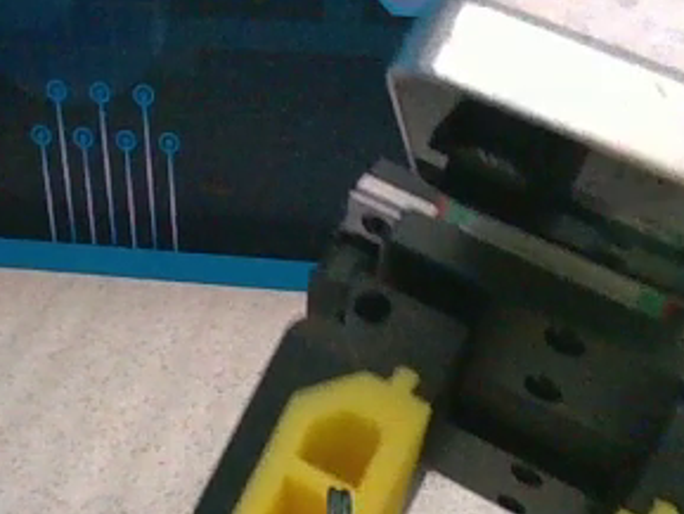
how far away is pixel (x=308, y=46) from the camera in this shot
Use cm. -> 69.3 centimetres
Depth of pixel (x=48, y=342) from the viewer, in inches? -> 25.1 inches
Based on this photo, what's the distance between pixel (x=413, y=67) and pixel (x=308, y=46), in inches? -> 24.3 inches
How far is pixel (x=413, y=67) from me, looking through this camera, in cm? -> 9.1 centimetres
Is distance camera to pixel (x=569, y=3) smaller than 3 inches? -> no
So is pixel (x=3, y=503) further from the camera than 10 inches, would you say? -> yes
